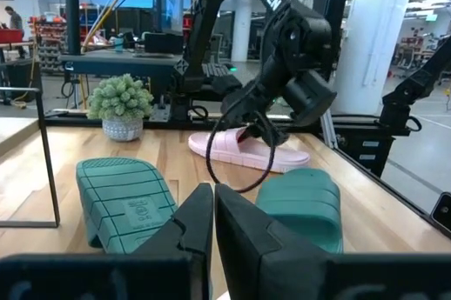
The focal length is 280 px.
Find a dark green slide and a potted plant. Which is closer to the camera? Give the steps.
Dark green slide: at (128, 204), depth ≈ 30.8 cm
Potted plant: at (120, 99), depth ≈ 60.2 cm
Compare the depths: 30.8 < 60.2
Answer: dark green slide
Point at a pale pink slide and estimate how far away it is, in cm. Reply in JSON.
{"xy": [246, 153], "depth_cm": 55.9}
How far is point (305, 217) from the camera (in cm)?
29.7
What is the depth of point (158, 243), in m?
0.062
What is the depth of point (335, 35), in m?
0.646
